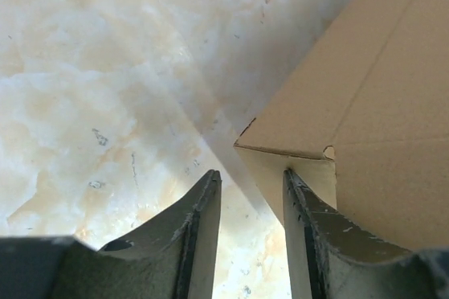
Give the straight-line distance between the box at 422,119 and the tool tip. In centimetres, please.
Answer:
7.1
